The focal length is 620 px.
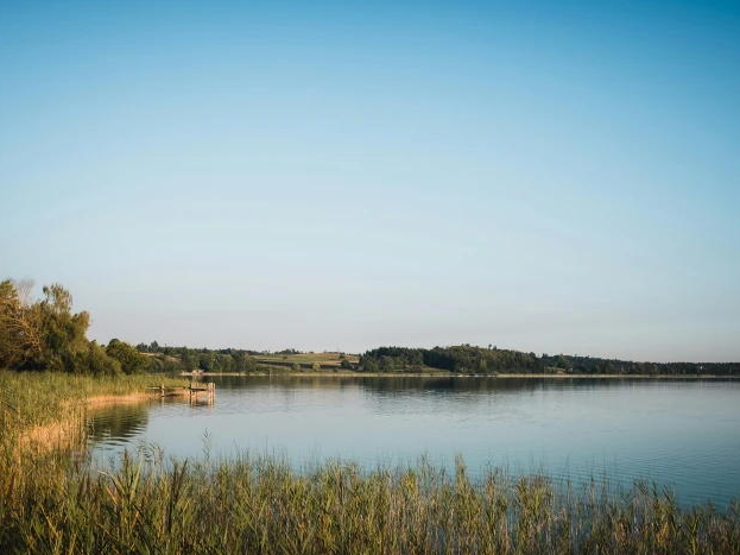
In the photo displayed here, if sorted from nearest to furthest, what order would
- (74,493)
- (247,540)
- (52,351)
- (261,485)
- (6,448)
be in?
(74,493), (247,540), (6,448), (261,485), (52,351)

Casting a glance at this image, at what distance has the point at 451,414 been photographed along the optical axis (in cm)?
4481

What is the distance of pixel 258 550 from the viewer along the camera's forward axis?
6960 mm

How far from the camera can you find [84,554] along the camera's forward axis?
550 centimetres

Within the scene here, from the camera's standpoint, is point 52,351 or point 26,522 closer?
point 26,522

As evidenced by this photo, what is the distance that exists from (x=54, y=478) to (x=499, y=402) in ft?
178

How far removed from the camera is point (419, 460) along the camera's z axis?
22916mm

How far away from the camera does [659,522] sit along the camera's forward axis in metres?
10.8

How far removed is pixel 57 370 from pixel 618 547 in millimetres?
51933

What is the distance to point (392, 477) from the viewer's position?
56.4ft

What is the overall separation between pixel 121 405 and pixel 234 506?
37918 mm

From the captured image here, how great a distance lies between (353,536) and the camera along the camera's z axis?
27.9 feet

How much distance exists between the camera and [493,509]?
11.0 m

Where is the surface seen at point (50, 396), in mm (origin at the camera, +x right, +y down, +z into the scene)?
(-14300, 5327, 27434)

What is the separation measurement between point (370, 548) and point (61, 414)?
2046cm

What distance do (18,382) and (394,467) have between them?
65.1ft

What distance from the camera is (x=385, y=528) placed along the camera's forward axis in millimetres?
9051

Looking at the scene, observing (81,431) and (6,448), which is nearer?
(6,448)

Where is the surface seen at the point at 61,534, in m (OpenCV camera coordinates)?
(-2.75, 2.28, 5.43)

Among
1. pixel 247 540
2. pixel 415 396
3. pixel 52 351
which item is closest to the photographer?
pixel 247 540

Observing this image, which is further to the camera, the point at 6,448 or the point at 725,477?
the point at 725,477

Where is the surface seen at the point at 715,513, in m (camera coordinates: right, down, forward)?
(7.40, 5.08, 13.43)

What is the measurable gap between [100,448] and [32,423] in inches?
120
